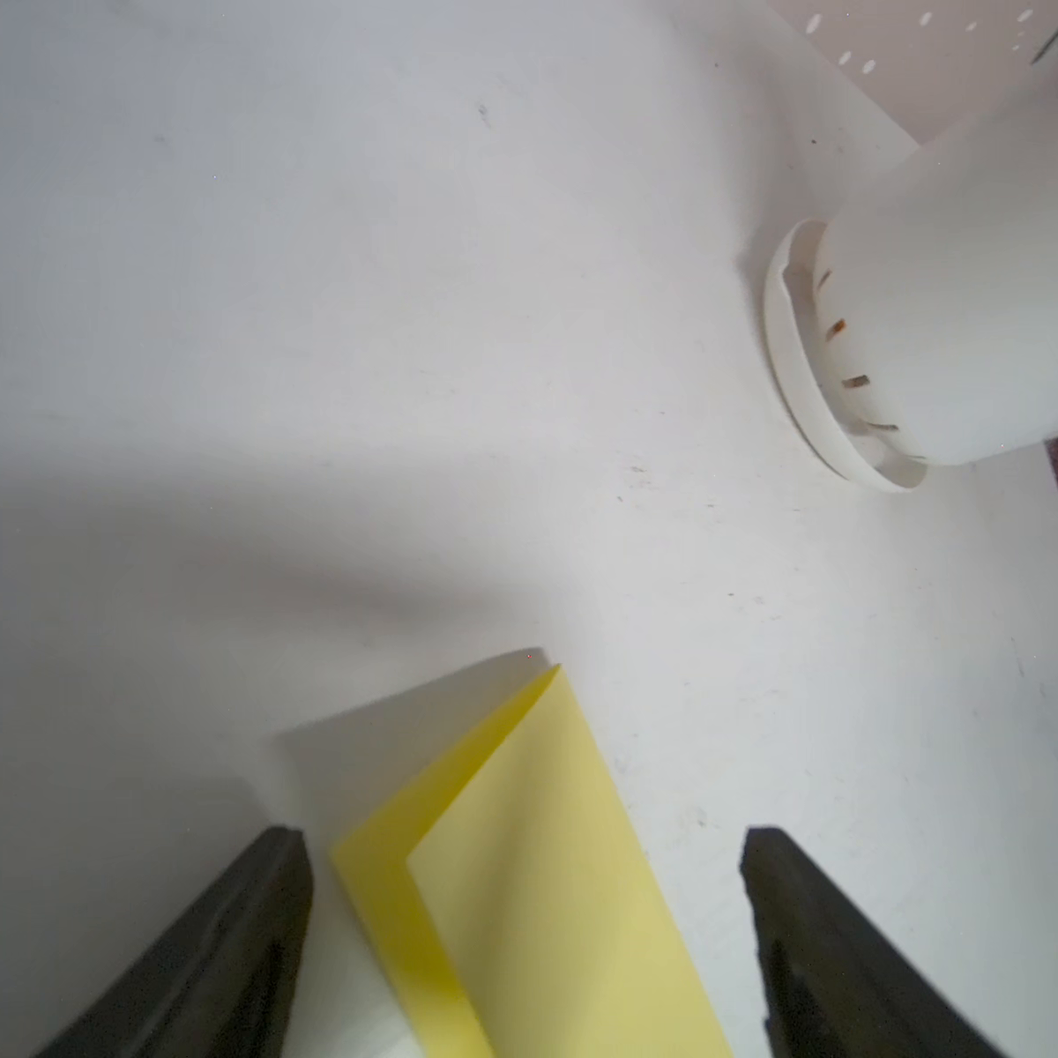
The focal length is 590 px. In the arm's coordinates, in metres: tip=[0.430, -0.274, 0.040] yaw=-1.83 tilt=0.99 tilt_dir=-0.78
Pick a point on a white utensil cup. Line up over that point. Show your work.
White utensil cup: at (1022, 322)
Where the gripper would land: (506, 847)
Gap right in the image ≈ 0.146 m
Gap up in the image ≈ 0.126 m
Image right, in the arm's axes = (cos(yaw), sin(yaw)) = (cos(-1.83), sin(-1.83)) = (-0.256, -0.967)
Image up, in the arm's axes = (-sin(yaw), cos(yaw)) = (0.967, -0.256)
Move = gap right × image right + gap up × image up = 0.146 × (-0.256, -0.967) + 0.126 × (0.967, -0.256) = (0.084, -0.173) m
Goal = tip + move = (0.430, -0.274) + (0.084, -0.173) = (0.514, -0.447) m
Length of the move = √(0.084² + (-0.173)²) = 0.192 m
Lined up to begin with (within 0.02 m)? 0.192 ≥ 0.02, so no
